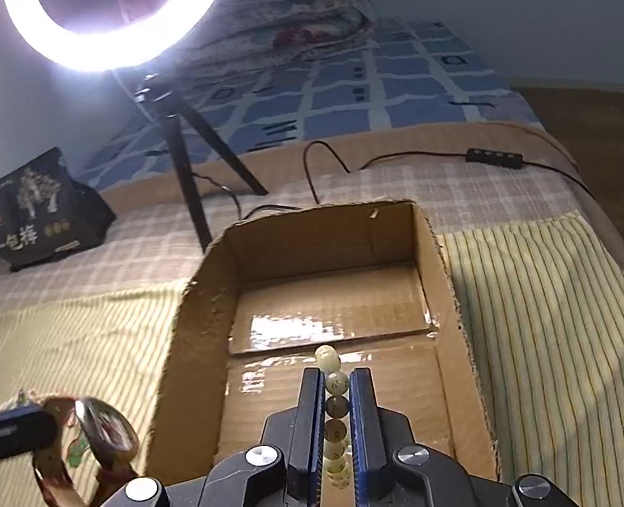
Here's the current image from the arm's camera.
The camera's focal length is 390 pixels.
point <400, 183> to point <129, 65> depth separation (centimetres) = 8.6
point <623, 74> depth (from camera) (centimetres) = 123.0
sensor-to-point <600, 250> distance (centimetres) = 27.4
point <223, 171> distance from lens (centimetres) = 55.1
